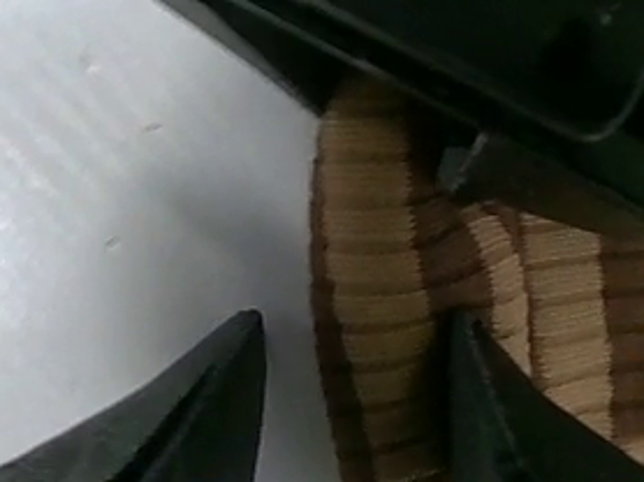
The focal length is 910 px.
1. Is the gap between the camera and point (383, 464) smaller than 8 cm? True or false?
false
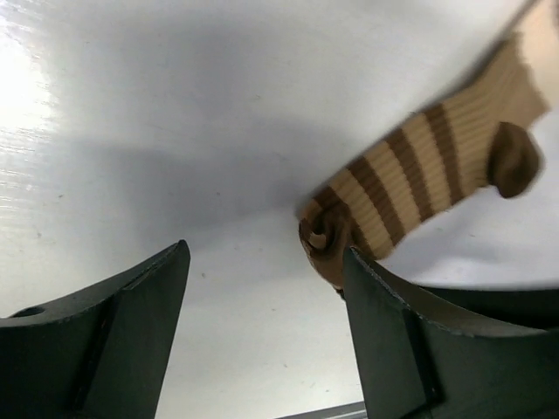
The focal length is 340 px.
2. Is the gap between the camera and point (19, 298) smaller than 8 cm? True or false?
false
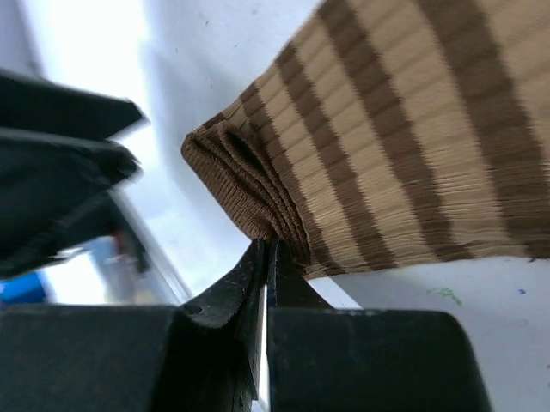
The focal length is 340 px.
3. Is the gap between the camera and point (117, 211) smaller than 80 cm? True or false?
true
